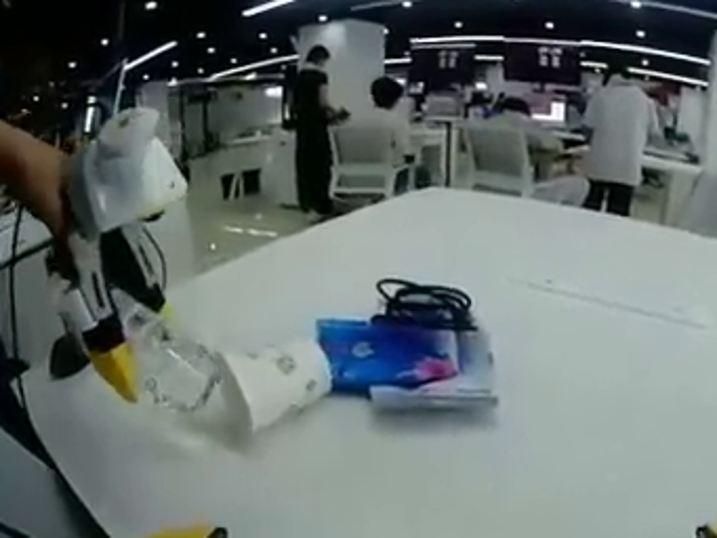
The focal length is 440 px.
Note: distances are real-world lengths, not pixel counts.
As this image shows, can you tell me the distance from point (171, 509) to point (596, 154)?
2873 millimetres

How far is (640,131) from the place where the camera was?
226.9 cm

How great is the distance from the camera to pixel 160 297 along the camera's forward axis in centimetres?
36.0

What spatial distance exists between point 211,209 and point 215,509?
5.06 meters

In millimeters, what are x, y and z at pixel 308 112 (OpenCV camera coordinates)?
(-479, -1352, 3677)

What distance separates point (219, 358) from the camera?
34.4 cm

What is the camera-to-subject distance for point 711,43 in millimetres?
3779

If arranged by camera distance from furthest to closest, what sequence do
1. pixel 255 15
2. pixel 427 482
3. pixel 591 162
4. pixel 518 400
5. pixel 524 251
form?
pixel 255 15 > pixel 591 162 > pixel 524 251 > pixel 518 400 > pixel 427 482

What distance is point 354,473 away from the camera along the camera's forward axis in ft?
0.97

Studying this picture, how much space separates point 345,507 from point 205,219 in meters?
4.66

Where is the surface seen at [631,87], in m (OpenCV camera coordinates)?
(1.591, -1.218, 2.219)

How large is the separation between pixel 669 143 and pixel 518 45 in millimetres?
3212

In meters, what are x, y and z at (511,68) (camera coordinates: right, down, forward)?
(1.087, -1.605, 3.062)

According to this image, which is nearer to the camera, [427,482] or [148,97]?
[427,482]

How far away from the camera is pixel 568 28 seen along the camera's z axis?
5153 millimetres

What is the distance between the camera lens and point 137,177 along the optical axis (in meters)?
0.26

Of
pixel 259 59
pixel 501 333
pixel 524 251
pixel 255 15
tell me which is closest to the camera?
pixel 501 333

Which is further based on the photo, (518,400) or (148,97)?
(148,97)

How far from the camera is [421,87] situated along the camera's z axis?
12.197 ft

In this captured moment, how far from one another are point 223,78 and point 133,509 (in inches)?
262.60

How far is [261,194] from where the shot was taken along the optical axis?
531.5 cm

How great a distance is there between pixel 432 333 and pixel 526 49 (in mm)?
3277

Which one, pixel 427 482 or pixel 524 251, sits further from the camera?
pixel 524 251
